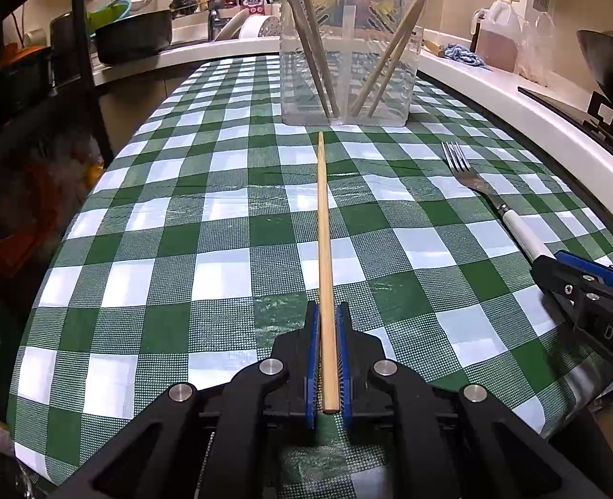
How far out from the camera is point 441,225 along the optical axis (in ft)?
0.577

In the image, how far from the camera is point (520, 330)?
0.119 m

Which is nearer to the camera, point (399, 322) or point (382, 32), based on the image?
point (399, 322)

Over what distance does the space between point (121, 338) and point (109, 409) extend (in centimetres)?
3.7

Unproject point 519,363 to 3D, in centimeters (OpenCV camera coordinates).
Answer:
(10.2, 5.8, 10.6)

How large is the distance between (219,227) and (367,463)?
14.7 centimetres

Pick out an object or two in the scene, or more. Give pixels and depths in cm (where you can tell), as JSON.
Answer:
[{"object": "clear plastic container", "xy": [347, 56]}, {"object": "fork", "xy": [470, 179], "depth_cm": 21.5}, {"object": "green-and-white checked tablecloth", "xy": [214, 260], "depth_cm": 15.4}, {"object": "single wooden chopstick", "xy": [323, 232], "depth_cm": 15.7}]

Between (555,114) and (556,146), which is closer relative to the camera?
(556,146)

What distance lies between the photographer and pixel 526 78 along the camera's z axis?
0.571 m

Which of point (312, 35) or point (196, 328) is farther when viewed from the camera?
point (312, 35)

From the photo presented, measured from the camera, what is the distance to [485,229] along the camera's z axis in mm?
175

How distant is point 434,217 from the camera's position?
182mm

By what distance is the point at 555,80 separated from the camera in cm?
53.9

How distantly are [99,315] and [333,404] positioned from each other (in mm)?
127

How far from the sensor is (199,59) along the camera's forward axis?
1.894 ft

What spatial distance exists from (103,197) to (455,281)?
0.864 feet

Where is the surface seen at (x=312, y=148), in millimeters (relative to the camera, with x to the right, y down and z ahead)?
(5, -88, 244)

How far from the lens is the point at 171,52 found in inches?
21.60
